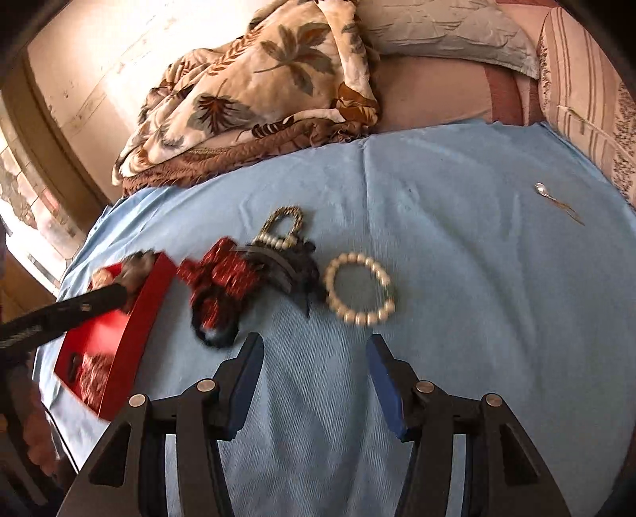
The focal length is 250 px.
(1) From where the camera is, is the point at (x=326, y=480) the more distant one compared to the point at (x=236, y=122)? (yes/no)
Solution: No
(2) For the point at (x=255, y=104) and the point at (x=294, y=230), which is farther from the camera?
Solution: The point at (x=255, y=104)
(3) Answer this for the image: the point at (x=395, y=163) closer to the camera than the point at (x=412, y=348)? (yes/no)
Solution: No
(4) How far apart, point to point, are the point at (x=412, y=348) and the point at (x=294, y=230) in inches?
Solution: 6.8 inches
